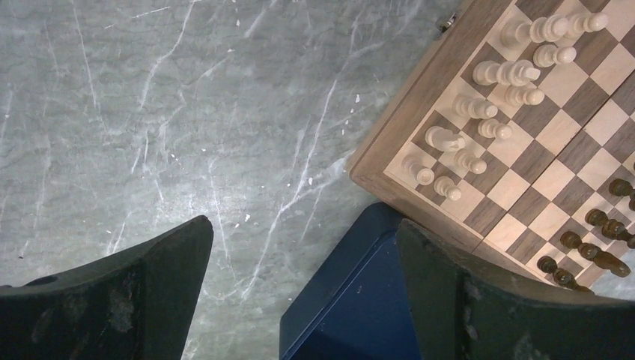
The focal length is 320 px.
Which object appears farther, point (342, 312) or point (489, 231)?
point (342, 312)

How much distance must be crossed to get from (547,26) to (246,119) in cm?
22.0

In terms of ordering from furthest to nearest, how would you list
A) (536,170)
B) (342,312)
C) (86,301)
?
(342,312)
(536,170)
(86,301)

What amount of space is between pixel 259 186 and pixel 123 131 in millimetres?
120

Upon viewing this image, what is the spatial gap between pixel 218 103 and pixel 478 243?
26.6 centimetres

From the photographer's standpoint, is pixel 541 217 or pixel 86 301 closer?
pixel 86 301

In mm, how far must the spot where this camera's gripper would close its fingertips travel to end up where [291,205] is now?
152

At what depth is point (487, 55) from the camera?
246 millimetres

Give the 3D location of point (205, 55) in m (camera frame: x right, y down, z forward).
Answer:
(-0.087, -0.099, 0.252)

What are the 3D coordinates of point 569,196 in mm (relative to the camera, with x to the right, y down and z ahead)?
(232, 13, 294)

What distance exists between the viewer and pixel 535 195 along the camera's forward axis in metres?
0.29

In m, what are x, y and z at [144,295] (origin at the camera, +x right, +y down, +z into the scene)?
(-0.049, 0.032, 0.091)

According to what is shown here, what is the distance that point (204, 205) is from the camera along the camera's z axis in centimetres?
29.3

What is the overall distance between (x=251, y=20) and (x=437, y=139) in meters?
0.17

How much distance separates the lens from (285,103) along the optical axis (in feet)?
0.88

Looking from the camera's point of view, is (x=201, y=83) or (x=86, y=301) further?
(x=201, y=83)

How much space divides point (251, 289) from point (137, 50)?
236 millimetres

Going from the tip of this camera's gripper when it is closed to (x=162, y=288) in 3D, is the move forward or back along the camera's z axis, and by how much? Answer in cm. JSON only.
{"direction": "back", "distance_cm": 4.8}

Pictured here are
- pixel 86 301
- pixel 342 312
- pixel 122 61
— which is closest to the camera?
pixel 86 301

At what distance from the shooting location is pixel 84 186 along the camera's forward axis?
0.910 ft

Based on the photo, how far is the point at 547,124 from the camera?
269 mm

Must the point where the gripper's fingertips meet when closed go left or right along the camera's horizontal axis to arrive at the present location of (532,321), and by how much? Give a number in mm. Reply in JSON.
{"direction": "right", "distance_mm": 44}

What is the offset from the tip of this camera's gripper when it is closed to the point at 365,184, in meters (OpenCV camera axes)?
(0.047, -0.016, 0.123)

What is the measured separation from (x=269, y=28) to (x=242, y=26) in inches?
0.79

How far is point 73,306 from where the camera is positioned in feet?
0.21

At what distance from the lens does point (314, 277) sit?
32.3cm

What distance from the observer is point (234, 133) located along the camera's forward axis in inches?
10.79
